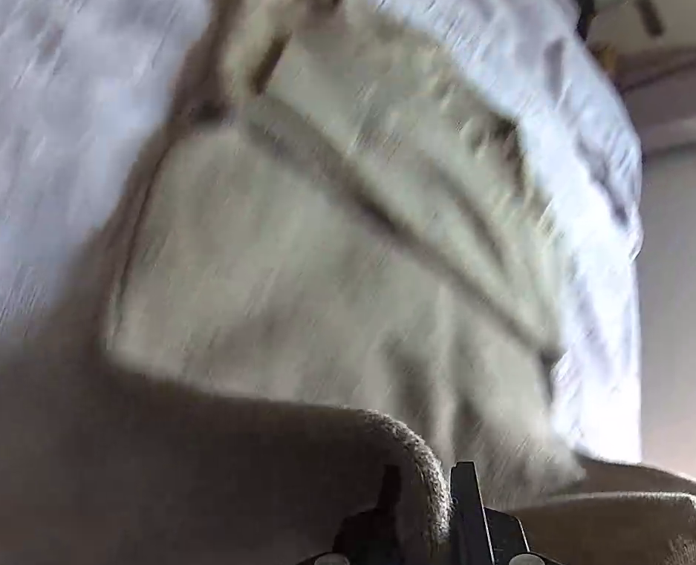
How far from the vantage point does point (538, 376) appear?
16.39 inches

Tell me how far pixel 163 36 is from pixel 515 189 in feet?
1.235

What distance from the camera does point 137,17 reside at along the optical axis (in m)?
0.213

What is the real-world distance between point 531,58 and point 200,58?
598 mm

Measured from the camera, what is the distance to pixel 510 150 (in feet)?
1.492

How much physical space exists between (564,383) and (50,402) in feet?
1.634

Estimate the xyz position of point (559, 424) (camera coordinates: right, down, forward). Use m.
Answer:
(0.227, 0.151, 0.440)

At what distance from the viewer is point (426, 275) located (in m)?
0.323

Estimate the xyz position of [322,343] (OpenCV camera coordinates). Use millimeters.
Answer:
(-13, 31, 236)

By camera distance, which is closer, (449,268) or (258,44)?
(258,44)

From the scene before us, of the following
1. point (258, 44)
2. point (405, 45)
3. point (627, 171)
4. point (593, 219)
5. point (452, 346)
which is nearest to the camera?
point (258, 44)

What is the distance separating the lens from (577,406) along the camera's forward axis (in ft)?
1.626

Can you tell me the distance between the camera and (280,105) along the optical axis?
0.858ft

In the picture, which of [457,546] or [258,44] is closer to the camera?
[457,546]

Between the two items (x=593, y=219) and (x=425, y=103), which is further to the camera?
(x=593, y=219)

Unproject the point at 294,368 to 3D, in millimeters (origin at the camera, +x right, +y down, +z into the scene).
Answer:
(-26, 41, 219)

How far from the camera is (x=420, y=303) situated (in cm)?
30.5

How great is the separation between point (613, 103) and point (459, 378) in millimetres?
1045

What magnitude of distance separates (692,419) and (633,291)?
0.620 m

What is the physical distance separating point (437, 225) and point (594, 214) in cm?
51.2

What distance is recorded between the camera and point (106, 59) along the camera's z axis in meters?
0.194

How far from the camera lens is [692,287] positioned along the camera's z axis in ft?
3.805

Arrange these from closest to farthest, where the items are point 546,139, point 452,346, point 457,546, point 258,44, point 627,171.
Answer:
point 457,546
point 258,44
point 452,346
point 546,139
point 627,171
